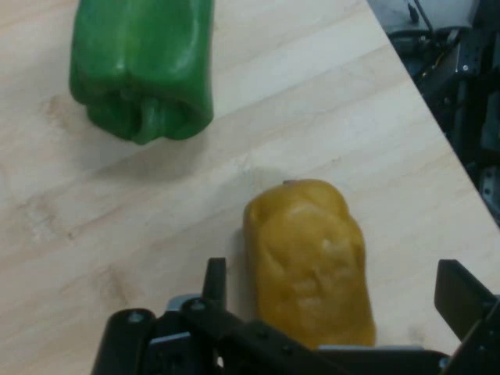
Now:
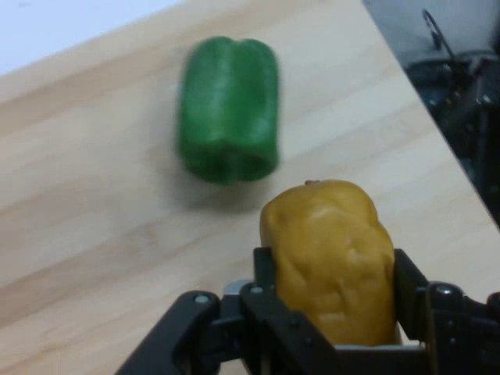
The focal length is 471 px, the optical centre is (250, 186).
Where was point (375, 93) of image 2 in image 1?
[336, 34]
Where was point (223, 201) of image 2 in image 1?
[144, 165]
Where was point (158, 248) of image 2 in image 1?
[58, 225]
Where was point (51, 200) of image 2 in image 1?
out of view
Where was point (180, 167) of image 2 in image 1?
[88, 122]
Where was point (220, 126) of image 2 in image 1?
[124, 55]
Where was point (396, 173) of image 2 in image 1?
[361, 132]
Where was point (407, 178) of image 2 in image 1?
[374, 138]
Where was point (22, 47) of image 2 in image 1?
out of view
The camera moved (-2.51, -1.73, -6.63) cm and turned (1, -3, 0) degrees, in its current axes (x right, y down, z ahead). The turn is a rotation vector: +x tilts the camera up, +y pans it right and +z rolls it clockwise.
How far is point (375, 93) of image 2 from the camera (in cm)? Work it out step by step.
Match in image 1: (336, 34)
Lens distortion: small
Without the rotation = (336, 34) rotated by (-1, 3, 0) degrees = (361, 41)
Disparity in y = 41 - 93 = -52 px
Pixels from centre = 41 - 186 = -145 px
Depth = (focal length × move down - pixels from centre × move ahead) / disparity = (471 × (-1.73) - (-145) × (-6.63)) / (-52) = (-814.83 - 961.35) / (-52) = -1776.18 / (-52) = 34.2 cm
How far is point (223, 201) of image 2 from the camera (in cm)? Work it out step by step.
Match in image 1: (144, 165)
Lens distortion: small
Without the rotation = (144, 165) rotated by (-1, 3, 0) degrees = (170, 173)
Disparity in x = 170 - 223 = -53 px
Pixels from centre = 170 - 250 = -80 px
Depth = (focal length × move right - pixels from centre × move ahead) / disparity = (471 × (-2.51) - (-80) × (-6.63)) / (-53) = (-1182.21 - 530.4) / (-53) = -1712.61 / (-53) = 32.3 cm
